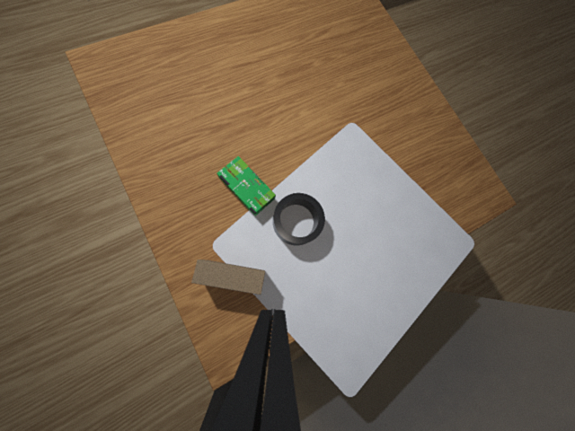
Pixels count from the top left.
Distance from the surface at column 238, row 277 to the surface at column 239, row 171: 8.4 inches
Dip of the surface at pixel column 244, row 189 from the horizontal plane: 0 degrees
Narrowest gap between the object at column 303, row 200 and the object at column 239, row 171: 0.7 inches
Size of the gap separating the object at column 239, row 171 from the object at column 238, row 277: 4.2 inches
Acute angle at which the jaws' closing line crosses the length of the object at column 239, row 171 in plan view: 45 degrees
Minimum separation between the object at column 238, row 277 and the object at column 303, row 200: 2.8 inches
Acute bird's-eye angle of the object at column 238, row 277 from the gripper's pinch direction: 9 degrees
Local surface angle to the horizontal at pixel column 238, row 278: 0 degrees
